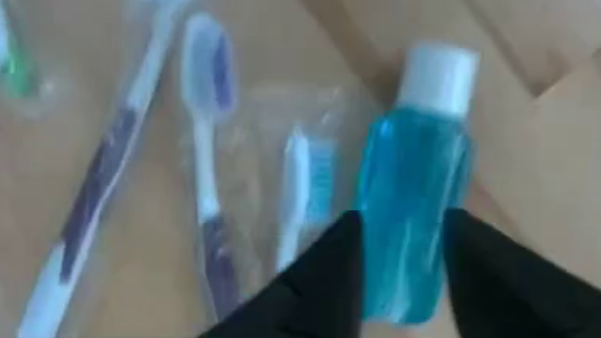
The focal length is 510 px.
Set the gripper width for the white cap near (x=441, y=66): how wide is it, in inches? 0.8 inches
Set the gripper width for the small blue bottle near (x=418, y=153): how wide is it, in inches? 1.2 inches
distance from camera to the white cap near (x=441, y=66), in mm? 155 millimeters
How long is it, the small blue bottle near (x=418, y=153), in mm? 84 millimeters
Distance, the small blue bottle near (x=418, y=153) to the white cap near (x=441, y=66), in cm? 2.8 centimeters
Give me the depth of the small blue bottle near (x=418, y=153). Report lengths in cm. 14.7 centimeters
